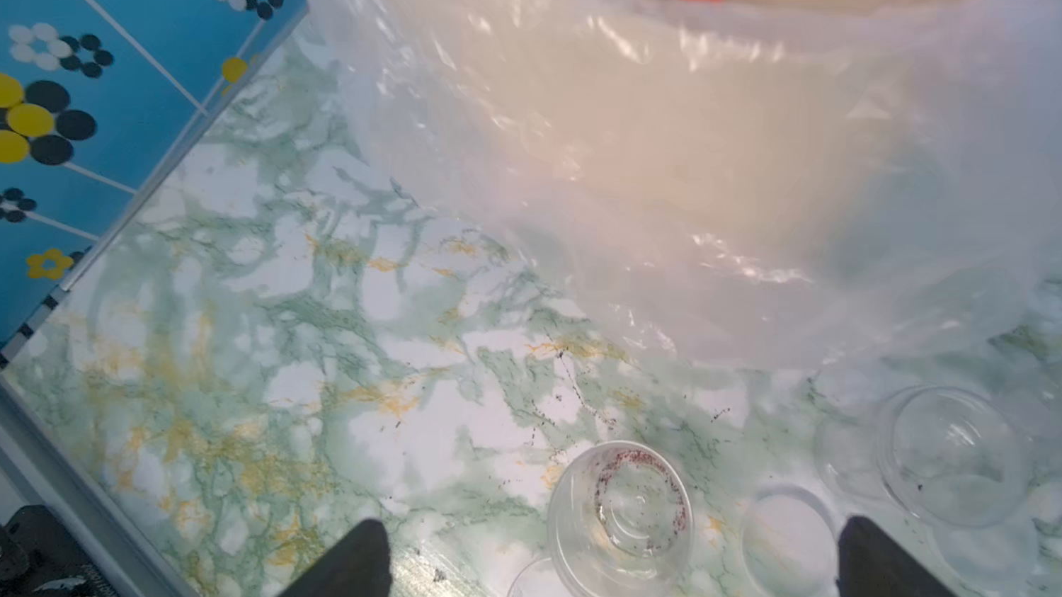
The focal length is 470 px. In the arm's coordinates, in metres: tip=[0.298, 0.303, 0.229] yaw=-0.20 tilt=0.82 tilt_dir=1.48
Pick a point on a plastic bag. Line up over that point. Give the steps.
Plastic bag: at (803, 175)
Where the gripper would land: (642, 486)
Gap right in the picture ~ 0.042 m
Gap up in the picture ~ 0.068 m
Picture right, in the arm's axes = (cos(yaw), sin(yaw)) = (cos(-0.20), sin(-0.20)) = (0.980, -0.199)
Picture up, in the arm's axes = (-sin(yaw), cos(yaw)) = (0.199, 0.980)
Move = gap right * picture right + gap up * picture up = 0.042 * (0.980, -0.199) + 0.068 * (0.199, 0.980) = (0.055, 0.058) m
New position = tip + move = (0.298, 0.303) + (0.055, 0.058) = (0.353, 0.361) m
Distance to move = sqrt(0.055**2 + 0.058**2) = 0.080 m
Lined up to begin with (within 0.02 m)? 0.080 >= 0.02, so no
